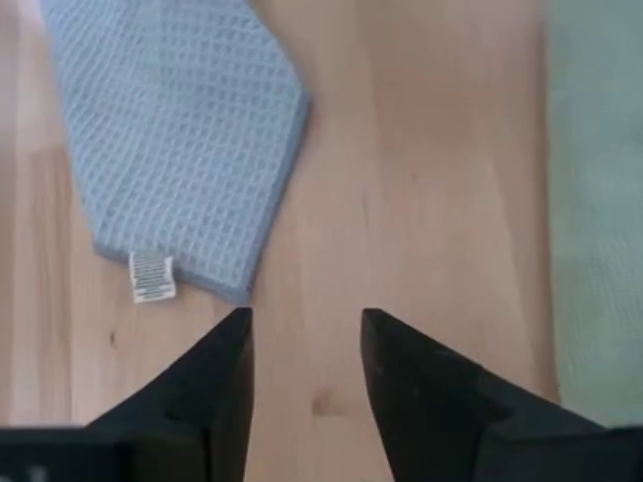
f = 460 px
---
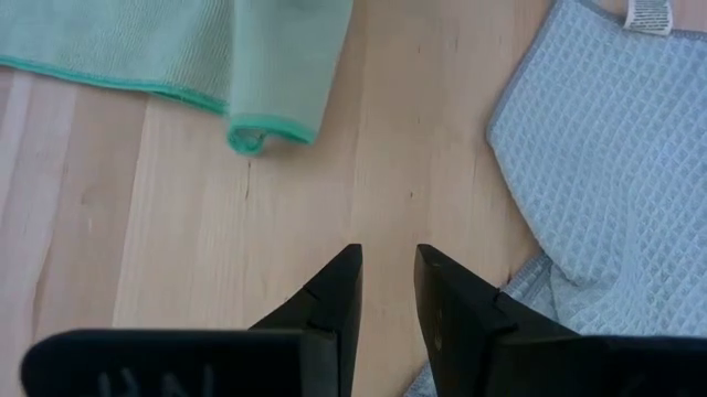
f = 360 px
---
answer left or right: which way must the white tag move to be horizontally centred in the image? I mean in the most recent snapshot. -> Left
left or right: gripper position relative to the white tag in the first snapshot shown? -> Right
